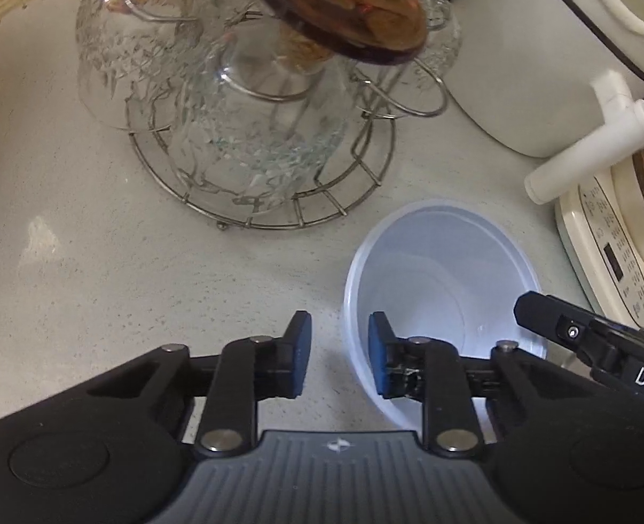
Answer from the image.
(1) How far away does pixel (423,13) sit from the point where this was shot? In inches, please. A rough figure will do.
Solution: 4 in
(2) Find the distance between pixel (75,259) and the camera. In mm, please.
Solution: 172 mm
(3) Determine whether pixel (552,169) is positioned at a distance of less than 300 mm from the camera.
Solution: yes
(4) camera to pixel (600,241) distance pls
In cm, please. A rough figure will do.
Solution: 25 cm
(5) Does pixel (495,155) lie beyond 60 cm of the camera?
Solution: no
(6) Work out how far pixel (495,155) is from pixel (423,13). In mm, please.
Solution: 210 mm
